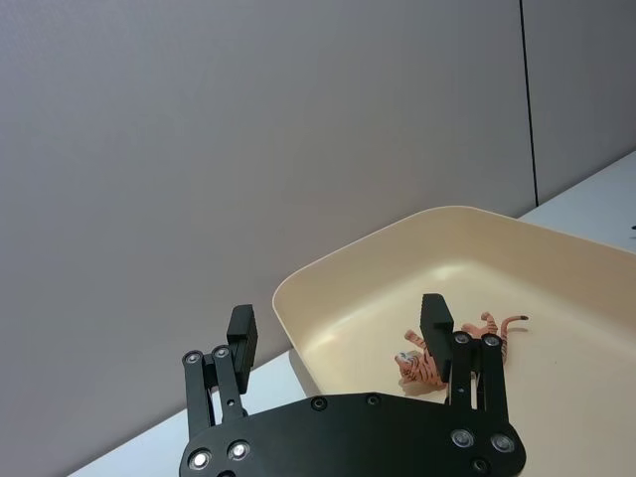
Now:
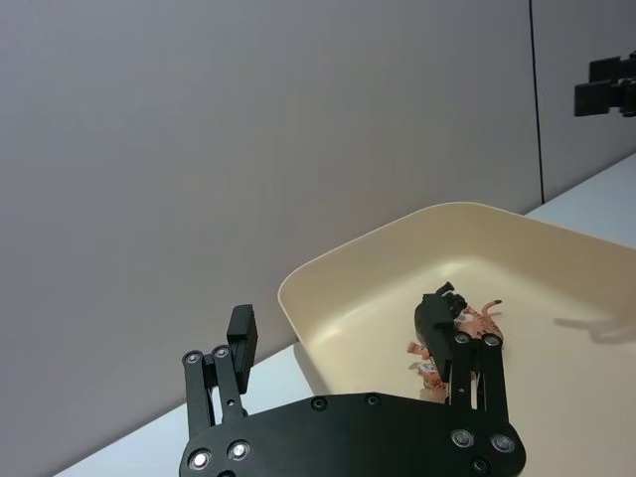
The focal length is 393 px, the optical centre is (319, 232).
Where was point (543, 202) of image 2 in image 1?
[537, 204]
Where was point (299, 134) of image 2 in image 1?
[292, 139]
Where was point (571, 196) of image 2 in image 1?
[565, 198]
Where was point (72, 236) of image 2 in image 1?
[61, 244]
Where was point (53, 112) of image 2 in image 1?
[41, 119]
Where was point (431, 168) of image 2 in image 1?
[425, 172]
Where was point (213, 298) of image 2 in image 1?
[206, 305]
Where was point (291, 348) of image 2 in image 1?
[286, 354]
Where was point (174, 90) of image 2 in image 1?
[165, 96]
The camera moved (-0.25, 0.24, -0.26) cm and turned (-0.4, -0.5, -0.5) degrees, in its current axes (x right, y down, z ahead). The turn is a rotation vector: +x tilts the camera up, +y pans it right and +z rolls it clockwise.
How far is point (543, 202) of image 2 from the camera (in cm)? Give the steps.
In image 1: (537, 204)
Lens distortion: small
Corrected for the turn = (537, 204) rotated by (0.4, 0.5, 0.5) degrees = (542, 203)
Shift in x = 542 − 543 = -1 px, too small to triangulate
Depth ≈ 55.3 cm
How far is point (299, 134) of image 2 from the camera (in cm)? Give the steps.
In image 1: (292, 139)
Lens distortion: small
Corrected for the turn = (292, 139) rotated by (0.4, 0.5, 0.5) degrees = (296, 136)
Shift in x = 296 − 299 = -3 px, too small to triangulate
Depth ≈ 37.1 cm
